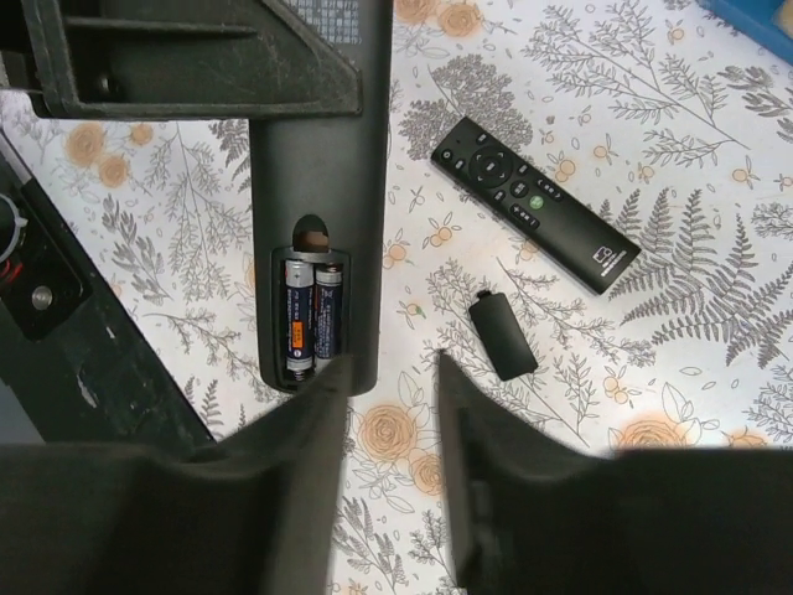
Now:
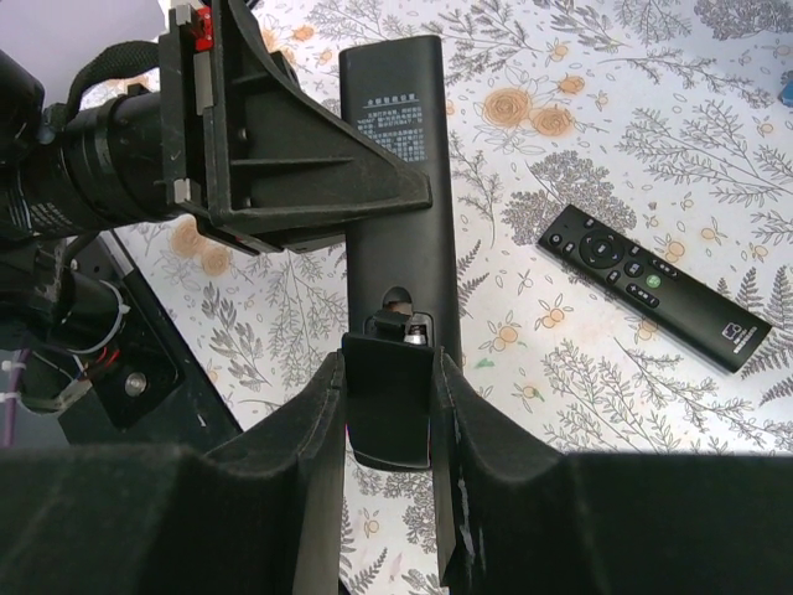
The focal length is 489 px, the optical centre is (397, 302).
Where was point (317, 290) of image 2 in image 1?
[215, 204]
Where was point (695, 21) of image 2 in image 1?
out of view
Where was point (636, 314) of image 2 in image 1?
[520, 234]
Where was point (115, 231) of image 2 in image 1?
[6, 134]
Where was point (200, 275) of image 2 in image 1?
[98, 187]
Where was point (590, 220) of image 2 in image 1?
[483, 134]
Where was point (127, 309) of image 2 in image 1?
[24, 222]
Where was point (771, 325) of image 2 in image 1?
[642, 248]
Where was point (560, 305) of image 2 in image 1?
[449, 224]
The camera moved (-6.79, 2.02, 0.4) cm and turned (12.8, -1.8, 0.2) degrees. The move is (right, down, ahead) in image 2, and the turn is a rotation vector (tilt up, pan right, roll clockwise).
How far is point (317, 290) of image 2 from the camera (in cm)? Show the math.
In image 1: (215, 204)
Lens distortion: small
Without the rotation = (215, 204) rotated by (-12.8, 1.8, -0.2) degrees = (235, 316)
Parallax in x = 235 − 317 = -82 px
Pixels from centre = 235 − 397 = -162 px
Depth = (focal length × move right − pixels from centre × move ahead) ÷ parallax = (489 × (-6.79) − (-162) × 0.4) ÷ (-82) = (-3320.31 − (-64.8)) ÷ (-82) = -3255.51 ÷ (-82) = 39.7 cm
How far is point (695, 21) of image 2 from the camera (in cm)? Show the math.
In image 1: out of view, so can't triangulate
Depth by eye ≈ 39.4 cm
